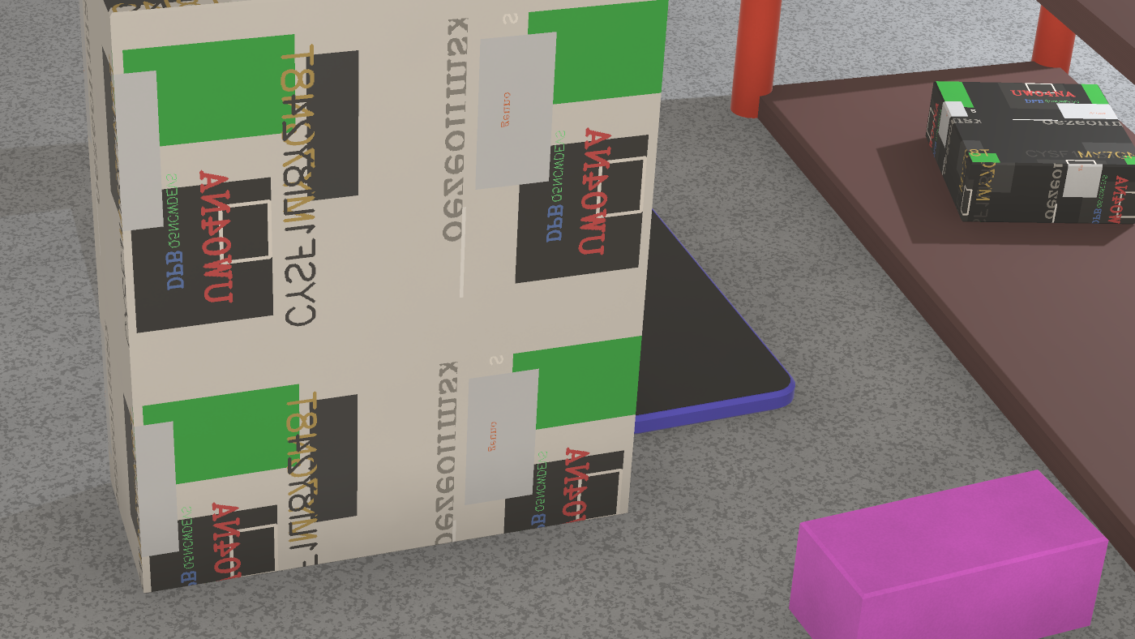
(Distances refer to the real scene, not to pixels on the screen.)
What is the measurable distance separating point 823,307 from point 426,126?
0.915ft

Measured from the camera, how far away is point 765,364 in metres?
0.864

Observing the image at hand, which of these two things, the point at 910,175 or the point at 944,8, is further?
the point at 944,8

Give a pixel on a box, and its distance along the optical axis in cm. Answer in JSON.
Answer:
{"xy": [1032, 152], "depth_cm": 95.7}

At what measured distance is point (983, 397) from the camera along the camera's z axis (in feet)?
2.846

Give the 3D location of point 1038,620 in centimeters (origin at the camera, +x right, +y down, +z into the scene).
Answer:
(15.3, 9.8, 74.0)

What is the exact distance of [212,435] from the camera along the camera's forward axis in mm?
718

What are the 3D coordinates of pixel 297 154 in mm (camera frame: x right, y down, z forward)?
(-80, -49, 677)

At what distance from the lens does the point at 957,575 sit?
2.339 feet

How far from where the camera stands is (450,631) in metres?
0.734

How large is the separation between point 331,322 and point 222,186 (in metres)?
0.062

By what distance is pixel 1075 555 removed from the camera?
730 mm

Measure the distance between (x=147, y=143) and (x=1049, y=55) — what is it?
56.7cm

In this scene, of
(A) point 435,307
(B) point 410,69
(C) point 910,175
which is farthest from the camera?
(C) point 910,175

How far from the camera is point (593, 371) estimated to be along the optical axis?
2.477 feet

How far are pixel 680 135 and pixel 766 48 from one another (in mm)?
56

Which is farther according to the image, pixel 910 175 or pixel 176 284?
pixel 910 175

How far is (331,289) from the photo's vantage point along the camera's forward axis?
27.75 inches
